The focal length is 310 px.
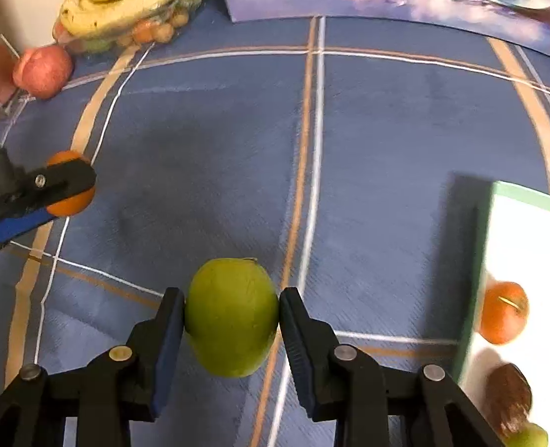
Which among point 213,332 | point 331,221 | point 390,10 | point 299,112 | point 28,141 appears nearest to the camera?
point 213,332

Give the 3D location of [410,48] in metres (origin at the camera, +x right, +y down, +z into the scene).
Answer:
(0.132, -0.158, 0.230)

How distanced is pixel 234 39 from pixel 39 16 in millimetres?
399

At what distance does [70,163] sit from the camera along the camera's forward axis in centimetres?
12.5

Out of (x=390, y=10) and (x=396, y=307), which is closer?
(x=396, y=307)

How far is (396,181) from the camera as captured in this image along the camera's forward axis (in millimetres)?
187

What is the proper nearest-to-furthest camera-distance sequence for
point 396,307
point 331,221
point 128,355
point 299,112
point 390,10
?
1. point 128,355
2. point 396,307
3. point 331,221
4. point 299,112
5. point 390,10

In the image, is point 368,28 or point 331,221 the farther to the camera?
point 368,28

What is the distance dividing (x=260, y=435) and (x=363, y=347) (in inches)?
3.06

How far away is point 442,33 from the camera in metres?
0.235

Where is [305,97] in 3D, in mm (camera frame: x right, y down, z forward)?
(26, -96, 222)

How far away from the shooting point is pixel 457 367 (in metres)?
0.132

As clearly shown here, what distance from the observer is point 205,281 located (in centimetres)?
11.1

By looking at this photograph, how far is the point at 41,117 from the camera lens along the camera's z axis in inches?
11.65

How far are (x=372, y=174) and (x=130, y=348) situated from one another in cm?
17.0

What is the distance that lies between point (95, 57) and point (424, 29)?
40.6 centimetres

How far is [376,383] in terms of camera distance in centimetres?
6.8

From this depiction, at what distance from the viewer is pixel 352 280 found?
0.172 meters

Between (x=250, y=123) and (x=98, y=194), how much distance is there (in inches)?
5.50

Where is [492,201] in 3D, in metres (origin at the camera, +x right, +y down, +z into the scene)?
(0.126, -0.012, 0.143)

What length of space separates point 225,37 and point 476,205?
10.94 inches

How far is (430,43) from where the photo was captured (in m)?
0.230

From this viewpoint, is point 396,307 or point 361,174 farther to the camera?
point 361,174
